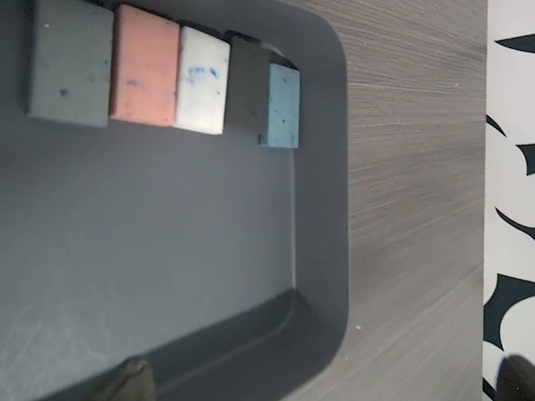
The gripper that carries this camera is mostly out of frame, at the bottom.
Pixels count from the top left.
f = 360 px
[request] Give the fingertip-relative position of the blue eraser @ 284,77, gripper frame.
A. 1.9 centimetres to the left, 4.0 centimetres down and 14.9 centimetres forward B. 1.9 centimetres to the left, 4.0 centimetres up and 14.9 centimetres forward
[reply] B
